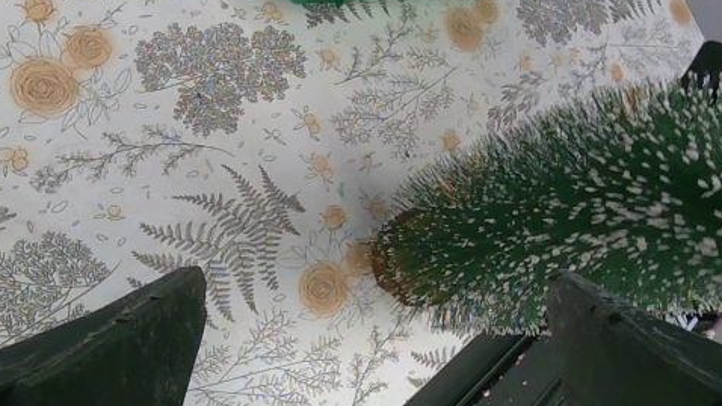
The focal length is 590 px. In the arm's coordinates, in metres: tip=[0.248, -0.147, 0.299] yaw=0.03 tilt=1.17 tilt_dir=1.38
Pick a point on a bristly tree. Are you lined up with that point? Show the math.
Bristly tree: pixel (657, 190)
Spot straight below the gripper: (175, 325)
Error right in the picture ≈ 0.119 m
Error up in the picture ≈ 0.041 m
Picture right, in the arm's axes = (cos(yaw), sin(yaw)) = (cos(0.03), sin(0.03)) = (1.000, 0.030)
Picture up, in the arm's axes = (-sin(yaw), cos(yaw)) = (-0.030, 1.000)
Move = error right × picture right + error up × picture up = 0.119 × (1.000, 0.030) + 0.041 × (-0.030, 1.000) = (0.118, 0.045) m
New position = tip + move = (0.248, -0.147) + (0.118, 0.045) = (0.366, -0.102) m
Length of the move = √(0.118² + 0.045²) = 0.126 m
Lined up (within 0.02 m)? 0.126 ≥ 0.02, so no
